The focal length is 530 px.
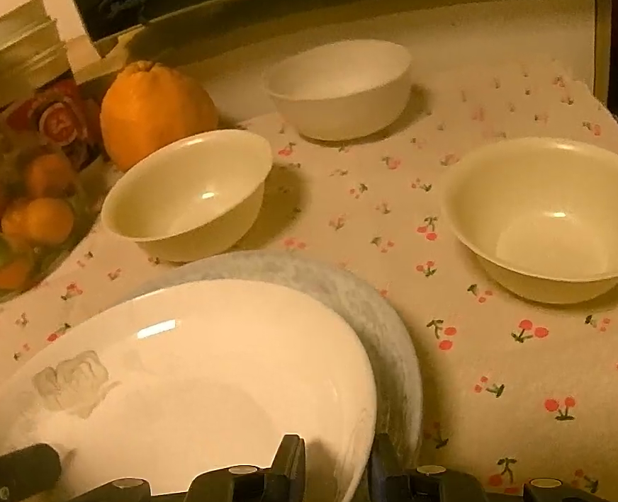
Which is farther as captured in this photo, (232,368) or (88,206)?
(88,206)

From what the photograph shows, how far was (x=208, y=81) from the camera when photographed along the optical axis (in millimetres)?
460

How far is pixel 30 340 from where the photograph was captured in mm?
304

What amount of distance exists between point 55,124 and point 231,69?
0.161 m

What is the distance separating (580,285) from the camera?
0.658ft

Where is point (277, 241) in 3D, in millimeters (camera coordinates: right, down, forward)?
(-19, -6, 320)

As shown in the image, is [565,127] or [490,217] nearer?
[490,217]

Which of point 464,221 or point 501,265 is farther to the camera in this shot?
point 464,221

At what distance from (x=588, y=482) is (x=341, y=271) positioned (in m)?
0.141

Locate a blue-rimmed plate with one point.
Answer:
[370, 299]

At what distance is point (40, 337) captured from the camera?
0.304 meters

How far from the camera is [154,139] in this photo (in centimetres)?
37.6

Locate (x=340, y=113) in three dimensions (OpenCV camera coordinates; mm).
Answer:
(21, -97, 363)

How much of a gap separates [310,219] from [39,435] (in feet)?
0.661

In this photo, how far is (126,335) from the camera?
0.687ft

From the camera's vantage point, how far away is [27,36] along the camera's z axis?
365 mm

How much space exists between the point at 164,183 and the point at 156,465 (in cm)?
22.2

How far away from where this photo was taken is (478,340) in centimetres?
23.0
